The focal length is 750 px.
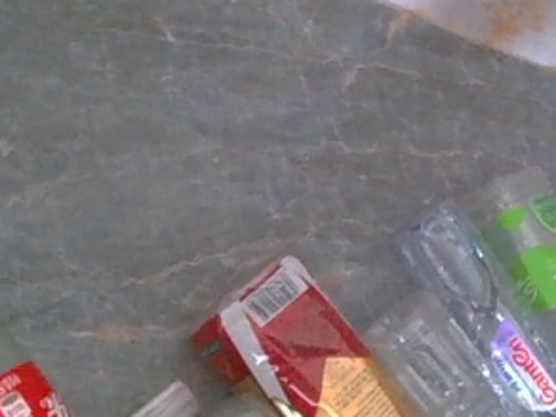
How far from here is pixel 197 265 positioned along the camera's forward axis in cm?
46.4

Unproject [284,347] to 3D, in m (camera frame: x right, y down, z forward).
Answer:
(0.004, 0.073, 0.397)

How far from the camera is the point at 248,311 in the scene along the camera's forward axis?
399 millimetres

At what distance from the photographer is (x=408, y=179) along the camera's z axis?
1.799ft

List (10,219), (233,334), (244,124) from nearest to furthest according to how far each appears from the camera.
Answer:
(233,334) < (10,219) < (244,124)

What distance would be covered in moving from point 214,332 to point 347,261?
0.133 metres

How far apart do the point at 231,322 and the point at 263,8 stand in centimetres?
26.5

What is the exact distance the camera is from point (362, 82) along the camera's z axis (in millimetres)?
568

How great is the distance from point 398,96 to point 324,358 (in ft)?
0.830

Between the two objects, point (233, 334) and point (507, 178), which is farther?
point (507, 178)

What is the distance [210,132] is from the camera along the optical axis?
0.502 meters

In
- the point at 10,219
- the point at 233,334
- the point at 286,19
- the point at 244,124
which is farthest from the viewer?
the point at 286,19

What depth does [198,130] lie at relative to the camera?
1.640 ft

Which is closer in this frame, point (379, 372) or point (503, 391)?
point (379, 372)

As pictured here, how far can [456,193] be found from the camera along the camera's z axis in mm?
562

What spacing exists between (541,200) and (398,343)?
16.3 cm

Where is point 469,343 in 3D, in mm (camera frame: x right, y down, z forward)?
(117, 83, 452)

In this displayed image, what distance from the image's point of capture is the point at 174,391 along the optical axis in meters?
0.386

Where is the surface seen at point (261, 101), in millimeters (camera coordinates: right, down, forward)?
(-10, -75, 526)

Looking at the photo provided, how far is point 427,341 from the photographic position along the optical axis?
43.4 centimetres

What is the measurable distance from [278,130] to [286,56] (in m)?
0.064

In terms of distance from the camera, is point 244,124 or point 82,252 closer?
point 82,252

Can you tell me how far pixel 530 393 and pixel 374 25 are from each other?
307mm
